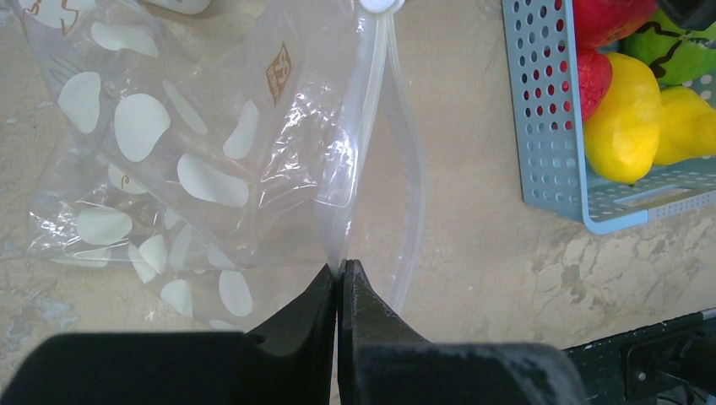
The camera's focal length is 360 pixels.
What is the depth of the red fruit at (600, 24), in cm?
26.5
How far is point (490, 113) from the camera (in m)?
0.341
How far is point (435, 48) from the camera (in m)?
0.318
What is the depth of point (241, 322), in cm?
30.8
